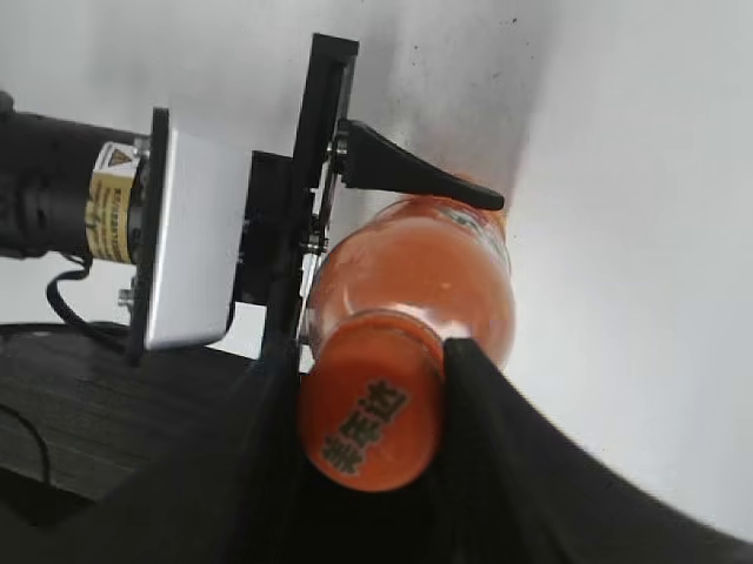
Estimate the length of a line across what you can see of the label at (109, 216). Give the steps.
True size ≈ 4.7 cm
Endpoints: (106, 258), (115, 143)
Size in pixels = sqrt((115 - 106)^2 + (258 - 143)^2) = 115 px
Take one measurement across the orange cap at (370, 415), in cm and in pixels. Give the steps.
True size ≈ 3.1 cm
Endpoints: (370, 320), (370, 490)
Size in pixels = 490 - 320 = 170 px
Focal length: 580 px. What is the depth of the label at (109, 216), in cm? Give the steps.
Distance = focal length * true size / size in pixels = 580 * 4.7 / 115 = 23.7 cm
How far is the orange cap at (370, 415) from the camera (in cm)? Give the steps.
Distance = focal length * true size / size in pixels = 580 * 3.1 / 170 = 10.6 cm
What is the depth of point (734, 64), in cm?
28.8
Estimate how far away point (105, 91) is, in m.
0.384
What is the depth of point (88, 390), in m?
1.323
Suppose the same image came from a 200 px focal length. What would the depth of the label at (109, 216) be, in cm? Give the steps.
Distance = focal length * true size / size in pixels = 200 * 4.7 / 115 = 8.2 cm
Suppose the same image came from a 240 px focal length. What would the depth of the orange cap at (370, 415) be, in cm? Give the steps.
Distance = focal length * true size / size in pixels = 240 * 3.1 / 170 = 4.4 cm
